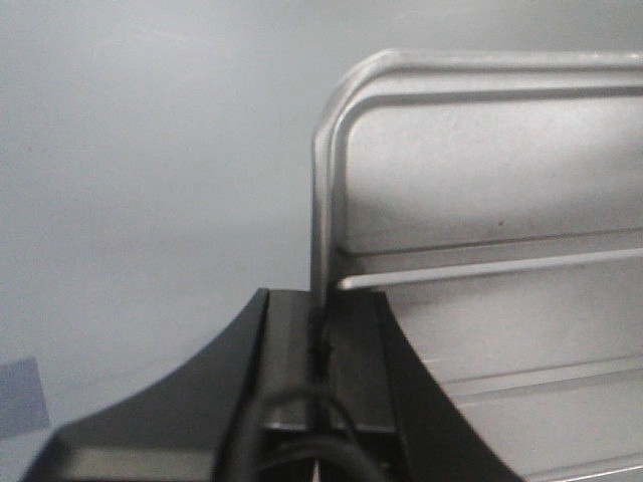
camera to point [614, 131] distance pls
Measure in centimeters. It's about 14.2 centimeters away.
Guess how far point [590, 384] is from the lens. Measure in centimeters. Looks like 17.5 centimeters.
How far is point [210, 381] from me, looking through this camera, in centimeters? Roughly 7.9 centimeters from the viewpoint.
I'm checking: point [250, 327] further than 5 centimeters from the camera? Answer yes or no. Yes
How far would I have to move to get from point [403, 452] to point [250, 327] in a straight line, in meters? Best guess: 0.043 meters.
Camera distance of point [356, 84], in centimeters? Looks like 11.8 centimeters.
